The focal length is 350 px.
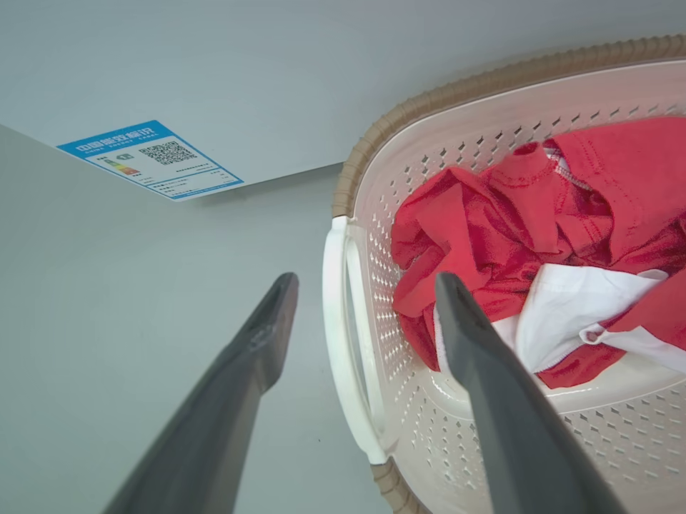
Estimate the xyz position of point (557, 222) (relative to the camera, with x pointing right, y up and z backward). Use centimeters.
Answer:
(12.9, 2.1, -20.2)

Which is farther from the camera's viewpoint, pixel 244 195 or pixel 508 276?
pixel 244 195

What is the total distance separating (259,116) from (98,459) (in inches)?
14.32

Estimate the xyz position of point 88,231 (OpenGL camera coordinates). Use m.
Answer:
(-0.275, 0.027, -0.389)

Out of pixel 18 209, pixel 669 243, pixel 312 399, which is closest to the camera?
pixel 669 243

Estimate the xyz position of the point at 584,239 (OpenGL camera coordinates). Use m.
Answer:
(0.148, 0.011, -0.203)

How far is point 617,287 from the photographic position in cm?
19.0

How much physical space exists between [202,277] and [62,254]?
0.169m

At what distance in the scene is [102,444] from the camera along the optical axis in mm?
343

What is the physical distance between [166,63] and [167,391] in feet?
0.953

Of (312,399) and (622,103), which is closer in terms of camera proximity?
(622,103)

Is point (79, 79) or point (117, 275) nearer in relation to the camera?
point (79, 79)

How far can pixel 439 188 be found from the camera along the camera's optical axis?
22.4 centimetres

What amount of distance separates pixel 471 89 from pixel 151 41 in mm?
164

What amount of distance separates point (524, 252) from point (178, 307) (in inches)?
12.57

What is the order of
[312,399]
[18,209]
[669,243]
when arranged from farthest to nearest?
[18,209]
[312,399]
[669,243]

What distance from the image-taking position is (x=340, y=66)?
201 millimetres

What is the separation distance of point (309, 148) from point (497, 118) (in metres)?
0.132

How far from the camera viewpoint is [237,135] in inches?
9.79

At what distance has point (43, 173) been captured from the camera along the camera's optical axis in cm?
41.1

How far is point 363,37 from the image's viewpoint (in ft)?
0.602

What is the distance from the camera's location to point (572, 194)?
209 millimetres

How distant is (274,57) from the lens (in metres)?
0.192
